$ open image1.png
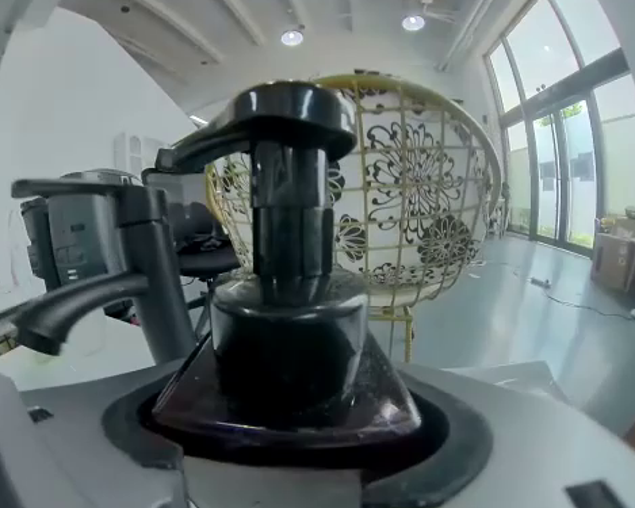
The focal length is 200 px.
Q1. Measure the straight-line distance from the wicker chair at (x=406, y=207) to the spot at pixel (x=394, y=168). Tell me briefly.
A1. 4.8 centimetres

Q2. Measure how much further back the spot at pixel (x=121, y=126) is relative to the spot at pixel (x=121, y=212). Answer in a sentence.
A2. My estimate is 155.0 centimetres.

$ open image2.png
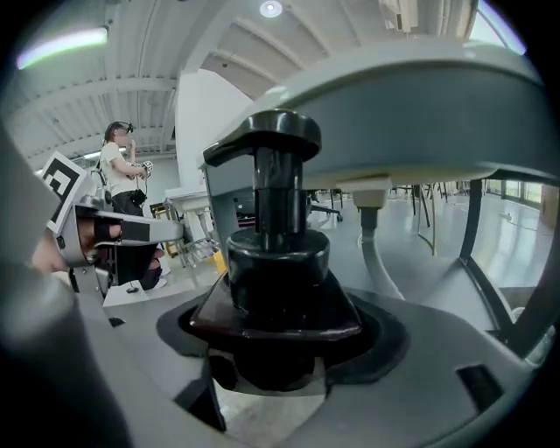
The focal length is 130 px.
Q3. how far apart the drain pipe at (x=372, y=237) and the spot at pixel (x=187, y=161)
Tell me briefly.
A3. Approximately 180.5 centimetres.

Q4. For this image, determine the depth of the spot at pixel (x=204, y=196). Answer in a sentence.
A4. It's about 90.3 centimetres away.

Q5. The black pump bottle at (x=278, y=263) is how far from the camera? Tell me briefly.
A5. About 5.9 centimetres from the camera.

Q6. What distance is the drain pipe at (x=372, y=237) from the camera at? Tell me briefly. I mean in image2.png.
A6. Roughly 26.0 centimetres from the viewpoint.

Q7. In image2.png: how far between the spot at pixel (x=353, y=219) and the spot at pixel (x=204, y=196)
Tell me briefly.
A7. 134.6 centimetres

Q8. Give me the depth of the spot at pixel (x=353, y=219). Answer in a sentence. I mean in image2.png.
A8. It's roughly 122.2 centimetres from the lens.

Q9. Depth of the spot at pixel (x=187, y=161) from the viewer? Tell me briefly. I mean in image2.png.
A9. Roughly 128.7 centimetres from the viewpoint.

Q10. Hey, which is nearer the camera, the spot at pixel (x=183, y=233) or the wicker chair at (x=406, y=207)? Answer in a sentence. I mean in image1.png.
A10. The closer one is the wicker chair at (x=406, y=207).

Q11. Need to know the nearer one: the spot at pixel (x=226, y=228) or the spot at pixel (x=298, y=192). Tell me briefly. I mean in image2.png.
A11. the spot at pixel (x=298, y=192)

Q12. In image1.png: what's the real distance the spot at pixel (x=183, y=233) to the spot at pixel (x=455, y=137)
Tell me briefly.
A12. About 123.9 centimetres.

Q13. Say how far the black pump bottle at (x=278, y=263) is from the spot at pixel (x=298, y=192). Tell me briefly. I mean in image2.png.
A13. 3.9 centimetres or so.

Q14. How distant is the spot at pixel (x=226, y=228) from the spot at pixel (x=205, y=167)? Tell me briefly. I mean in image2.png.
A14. Somewhere around 16.6 centimetres.

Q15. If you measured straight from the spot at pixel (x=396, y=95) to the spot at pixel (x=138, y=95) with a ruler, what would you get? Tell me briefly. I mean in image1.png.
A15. Roughly 372.4 centimetres.

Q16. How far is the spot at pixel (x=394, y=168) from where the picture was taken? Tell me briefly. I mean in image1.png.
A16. Estimated at 20.5 centimetres.

